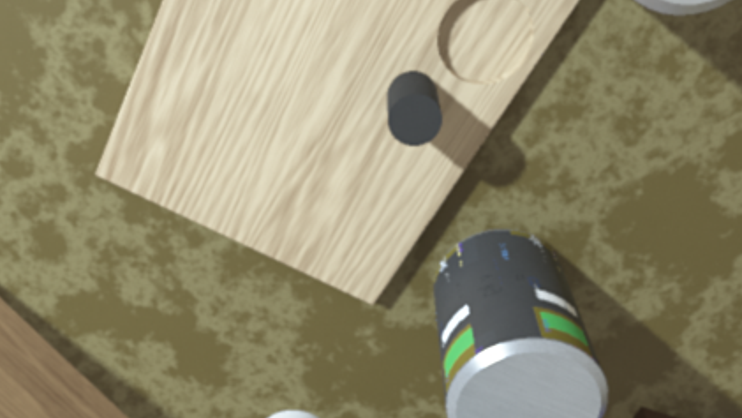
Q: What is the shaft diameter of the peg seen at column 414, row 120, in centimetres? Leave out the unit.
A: 2.5
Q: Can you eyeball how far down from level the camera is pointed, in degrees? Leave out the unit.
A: 63
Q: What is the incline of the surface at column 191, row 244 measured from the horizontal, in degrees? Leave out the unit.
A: 0
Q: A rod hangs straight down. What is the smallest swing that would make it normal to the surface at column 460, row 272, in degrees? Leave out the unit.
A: 90
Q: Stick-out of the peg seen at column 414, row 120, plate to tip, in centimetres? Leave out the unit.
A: 3.5
